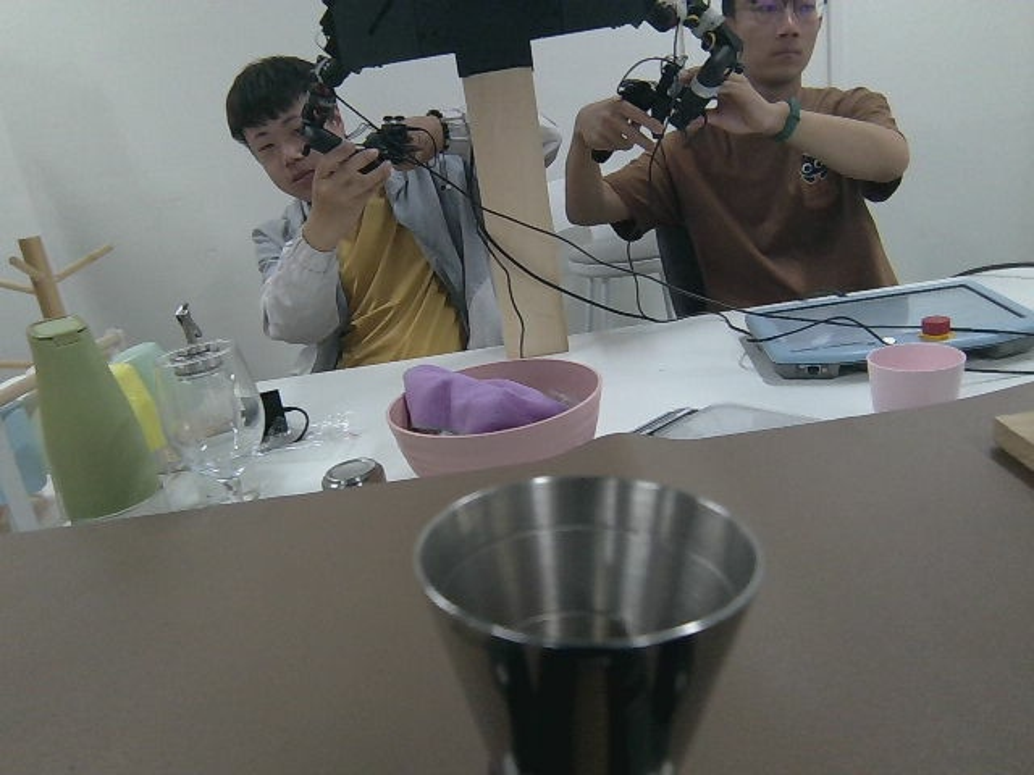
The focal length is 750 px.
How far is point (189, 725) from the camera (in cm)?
31.8
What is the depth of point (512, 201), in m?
1.035
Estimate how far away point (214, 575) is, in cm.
43.3
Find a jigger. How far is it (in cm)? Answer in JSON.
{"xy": [590, 596], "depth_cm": 23.1}
